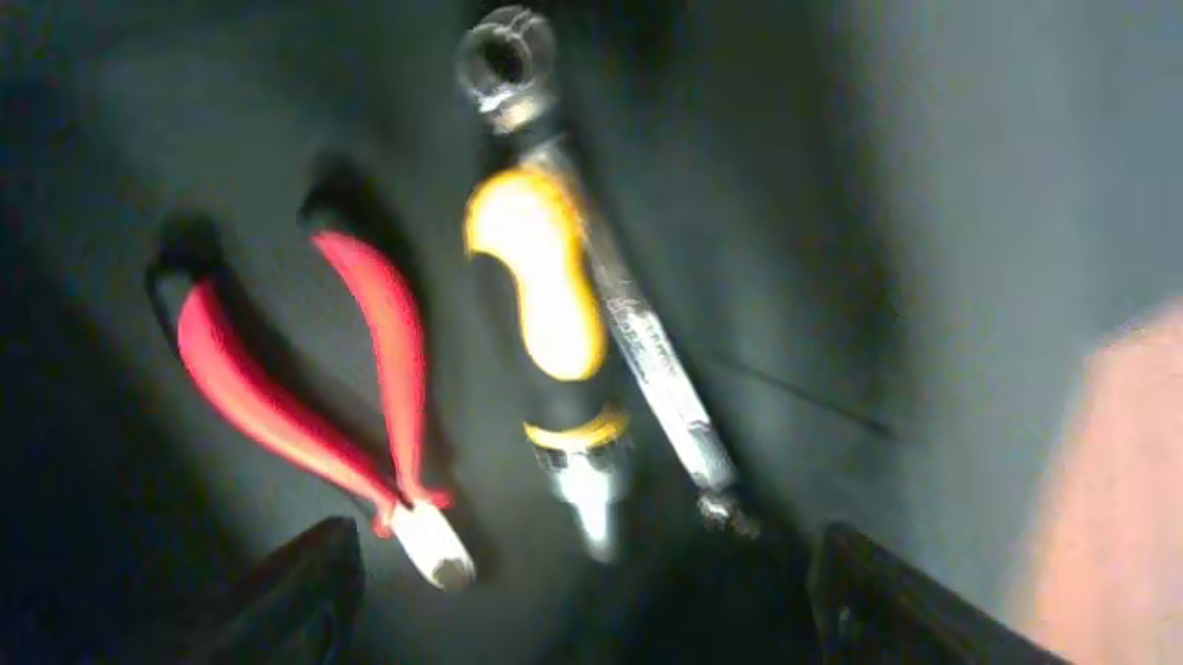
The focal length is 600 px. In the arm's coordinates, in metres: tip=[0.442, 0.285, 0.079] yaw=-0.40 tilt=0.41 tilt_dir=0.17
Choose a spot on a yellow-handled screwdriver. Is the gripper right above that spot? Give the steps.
Yellow-handled screwdriver: at (546, 316)
Spot straight below the gripper: (487, 397)
Gap right in the image ≈ 0.009 m
Gap up in the image ≈ 0.028 m
Image right, in the arm's axes = (cos(yaw), sin(yaw)) = (cos(-0.40), sin(-0.40)) = (0.921, -0.389)
Image up, in the arm's axes = (-sin(yaw), cos(yaw)) = (0.389, 0.921)
Move = gap right × image right + gap up × image up = 0.009 × (0.921, -0.389) + 0.028 × (0.389, 0.921) = (0.019, 0.022) m
Goal = tip + move = (0.442, 0.285) + (0.019, 0.022) = (0.461, 0.307) m
Length of the move = √(0.019² + 0.022²) = 0.029 m
Lined up (within 0.02 m)? 0.029 ≥ 0.02, so no
